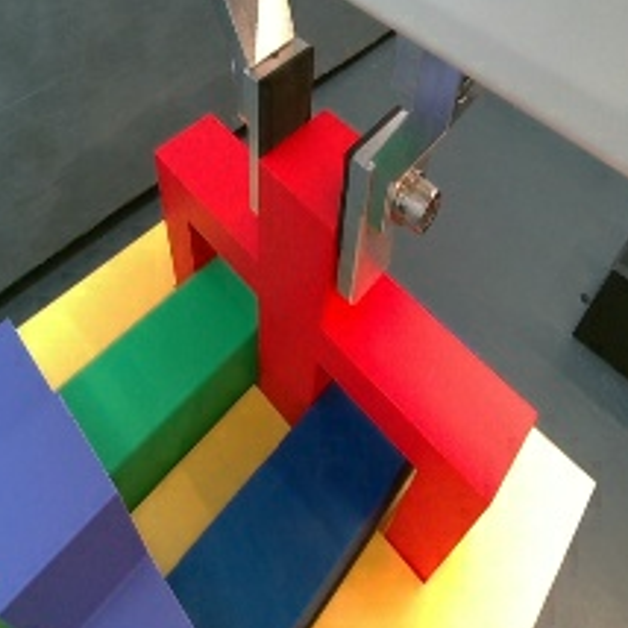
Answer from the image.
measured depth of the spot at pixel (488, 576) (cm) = 18.0
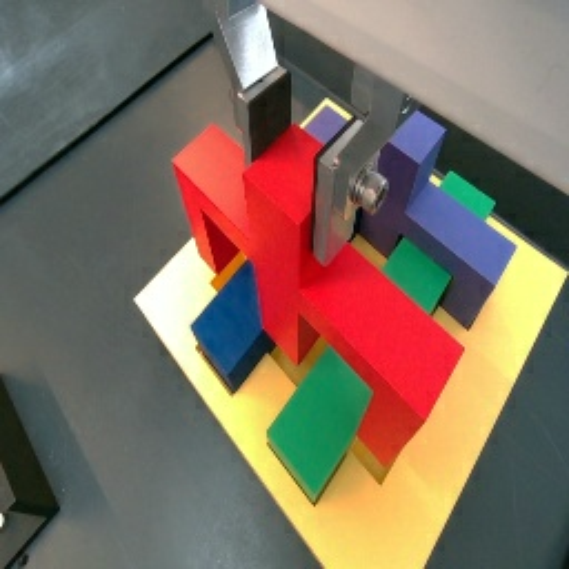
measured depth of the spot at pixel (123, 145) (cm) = 40.7
